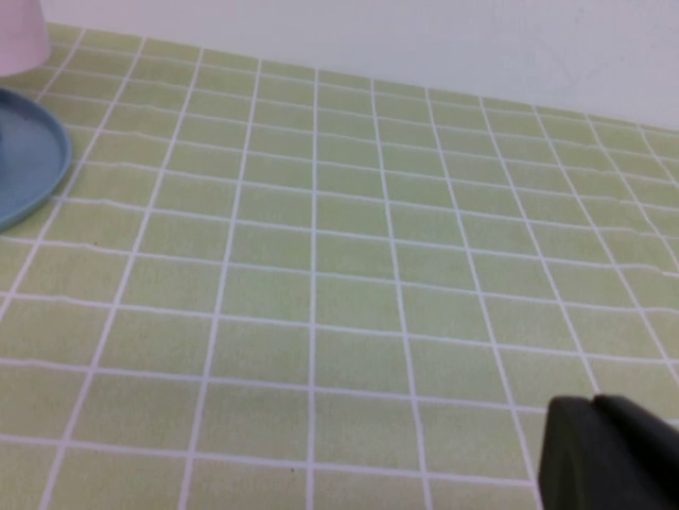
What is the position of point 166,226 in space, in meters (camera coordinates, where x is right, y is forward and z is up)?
(-0.096, 0.372, 0.021)

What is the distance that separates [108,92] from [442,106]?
0.900 feet

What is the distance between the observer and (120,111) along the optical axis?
458 mm

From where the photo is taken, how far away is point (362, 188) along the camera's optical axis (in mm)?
441

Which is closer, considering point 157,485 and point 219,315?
point 157,485

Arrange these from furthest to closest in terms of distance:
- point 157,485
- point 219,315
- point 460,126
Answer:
point 460,126
point 219,315
point 157,485

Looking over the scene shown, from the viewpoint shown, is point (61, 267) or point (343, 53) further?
point (343, 53)

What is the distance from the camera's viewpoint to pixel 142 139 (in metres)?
0.436

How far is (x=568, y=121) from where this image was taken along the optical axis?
58.1 cm

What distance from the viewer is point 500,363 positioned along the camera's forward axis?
33.8cm

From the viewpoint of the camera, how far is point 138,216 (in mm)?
374

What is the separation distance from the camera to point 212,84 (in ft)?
1.686

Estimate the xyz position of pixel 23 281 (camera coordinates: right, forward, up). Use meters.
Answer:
(-0.152, 0.320, -0.009)

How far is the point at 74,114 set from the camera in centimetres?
44.5

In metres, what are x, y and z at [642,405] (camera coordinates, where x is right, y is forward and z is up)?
(0.161, 0.335, -0.074)

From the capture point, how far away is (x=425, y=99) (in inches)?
22.24

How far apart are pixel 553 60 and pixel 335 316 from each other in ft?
1.198

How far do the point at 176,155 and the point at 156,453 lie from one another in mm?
227

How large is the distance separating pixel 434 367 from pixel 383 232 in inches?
4.33

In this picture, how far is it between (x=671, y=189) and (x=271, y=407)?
398 mm

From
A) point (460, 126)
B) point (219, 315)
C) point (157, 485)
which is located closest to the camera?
point (157, 485)

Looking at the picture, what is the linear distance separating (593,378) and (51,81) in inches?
16.34

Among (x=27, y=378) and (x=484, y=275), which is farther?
(x=484, y=275)
